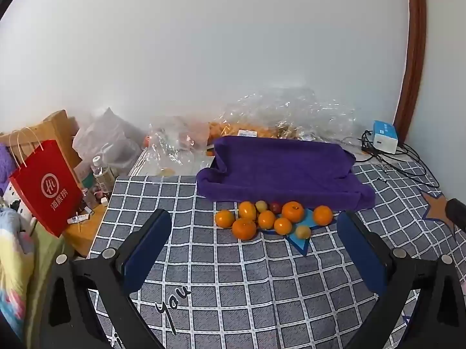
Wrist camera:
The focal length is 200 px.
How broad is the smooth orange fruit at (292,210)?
Probably around 44 mm.
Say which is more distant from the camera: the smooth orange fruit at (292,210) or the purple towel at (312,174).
The purple towel is further.
